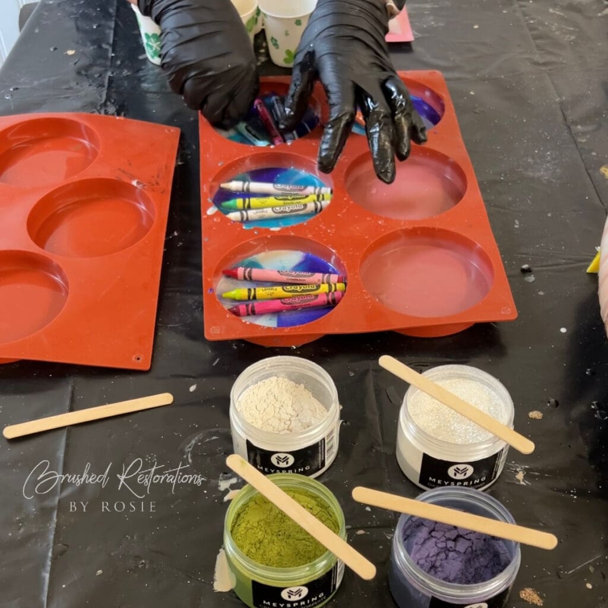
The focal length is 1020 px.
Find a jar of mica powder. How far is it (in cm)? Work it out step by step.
Location: (451, 432)
Edges: (426, 488), (480, 370)
Size in pixels = √((480 - 426)² + (488 - 370)²) = 130 px
Actual size ≈ 7.5 cm
Distance from the camera = focal length × actual size / size in pixels = 1020 × 7.5 / 130 = 58.8 cm
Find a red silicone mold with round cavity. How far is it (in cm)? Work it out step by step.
Location: (369, 234)
Edges: (203, 219), (496, 244)
Size in pixels = √((496 - 203)² + (244 - 219)²) = 294 px
Actual size ≈ 20.7 cm
Distance from the camera = focal length × actual size / size in pixels = 1020 × 20.7 / 294 = 71.8 cm
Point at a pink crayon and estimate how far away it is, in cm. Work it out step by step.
Location: (283, 276)
Edges: (222, 271), (344, 279)
Size in pixels = √((344 - 222)² + (279 - 271)²) = 122 px
Actual size ≈ 8.4 cm
Distance from the camera = focal length × actual size / size in pixels = 1020 × 8.4 / 122 = 70.2 cm
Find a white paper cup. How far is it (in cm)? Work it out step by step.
Location: (149, 36)
Edges: (133, 4), (158, 65)
Size in pixels = √((158 - 133)² + (65 - 4)²) = 66 px
Actual size ≈ 5.6 cm
Distance from the camera = focal length × actual size / size in pixels = 1020 × 5.6 / 66 = 86.5 cm
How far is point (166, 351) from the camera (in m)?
0.672
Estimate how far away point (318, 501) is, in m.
0.567
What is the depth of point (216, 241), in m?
0.711
